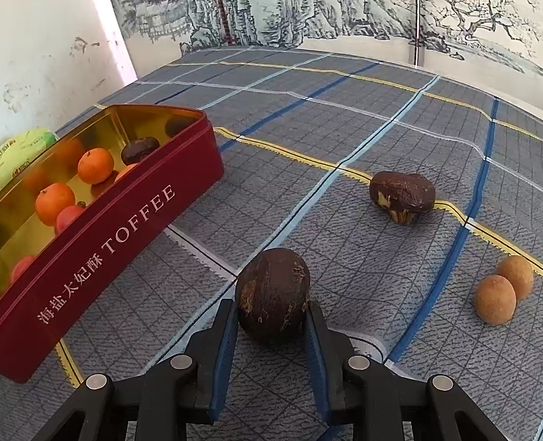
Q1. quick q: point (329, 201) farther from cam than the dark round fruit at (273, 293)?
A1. Yes

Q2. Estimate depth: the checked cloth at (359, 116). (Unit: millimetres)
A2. Approx. 265mm

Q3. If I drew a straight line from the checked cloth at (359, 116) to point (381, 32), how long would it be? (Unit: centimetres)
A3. Approx. 41.7cm

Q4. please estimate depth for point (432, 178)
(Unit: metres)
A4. Approx. 0.185m

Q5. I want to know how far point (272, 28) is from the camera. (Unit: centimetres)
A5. Approx. 60.5cm

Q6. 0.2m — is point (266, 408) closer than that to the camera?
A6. Yes

